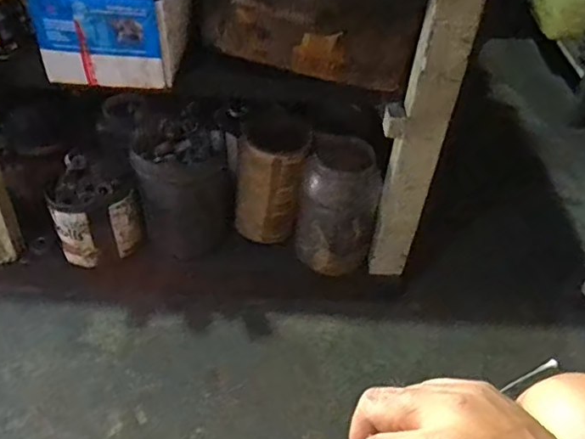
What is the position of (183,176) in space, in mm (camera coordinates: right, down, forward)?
(-188, -75, 982)

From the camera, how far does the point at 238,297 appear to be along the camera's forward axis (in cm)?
113.7

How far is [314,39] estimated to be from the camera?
81.6cm

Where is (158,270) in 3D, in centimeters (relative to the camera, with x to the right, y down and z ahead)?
(-26.5, 10.1, 112.3)

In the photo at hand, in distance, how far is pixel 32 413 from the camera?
3.113ft

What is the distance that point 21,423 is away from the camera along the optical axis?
3.077 ft

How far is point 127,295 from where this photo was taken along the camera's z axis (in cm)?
112.6

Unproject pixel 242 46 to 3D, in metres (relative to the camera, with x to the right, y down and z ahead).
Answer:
(-0.075, -0.258, 0.841)

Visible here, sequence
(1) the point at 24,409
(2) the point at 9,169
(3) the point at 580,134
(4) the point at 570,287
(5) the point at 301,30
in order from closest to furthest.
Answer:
(5) the point at 301,30 → (1) the point at 24,409 → (2) the point at 9,169 → (4) the point at 570,287 → (3) the point at 580,134

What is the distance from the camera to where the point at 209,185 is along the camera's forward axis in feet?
3.39

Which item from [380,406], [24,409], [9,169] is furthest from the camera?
[9,169]

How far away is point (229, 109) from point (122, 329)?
47.2 centimetres

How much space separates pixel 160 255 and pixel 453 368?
0.62 metres

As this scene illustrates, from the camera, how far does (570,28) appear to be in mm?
1757

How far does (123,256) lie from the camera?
1094mm

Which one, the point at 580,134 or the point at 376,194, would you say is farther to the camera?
the point at 580,134

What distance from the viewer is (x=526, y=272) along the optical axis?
1.27m

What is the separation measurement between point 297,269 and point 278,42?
49.3 cm

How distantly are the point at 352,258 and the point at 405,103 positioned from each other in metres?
0.33

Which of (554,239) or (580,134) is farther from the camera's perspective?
(580,134)

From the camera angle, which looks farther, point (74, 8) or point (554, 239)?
point (554, 239)

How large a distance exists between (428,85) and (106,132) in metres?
0.66

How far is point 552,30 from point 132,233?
1500 millimetres
